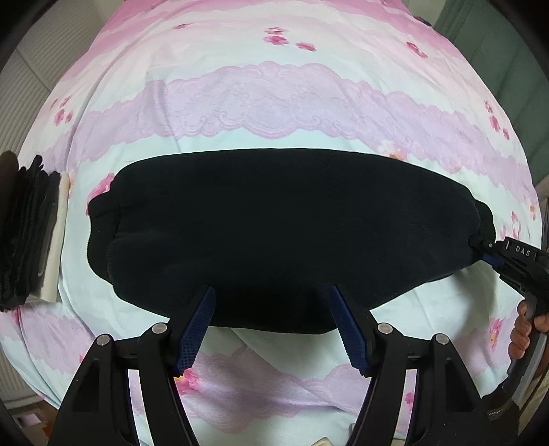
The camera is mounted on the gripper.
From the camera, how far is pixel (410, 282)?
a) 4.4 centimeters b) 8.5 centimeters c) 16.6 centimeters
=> c)
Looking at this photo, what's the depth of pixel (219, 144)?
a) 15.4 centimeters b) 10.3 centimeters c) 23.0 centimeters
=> c)
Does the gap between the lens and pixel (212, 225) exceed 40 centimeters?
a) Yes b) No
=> b)
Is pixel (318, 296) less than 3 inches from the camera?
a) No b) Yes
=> a)
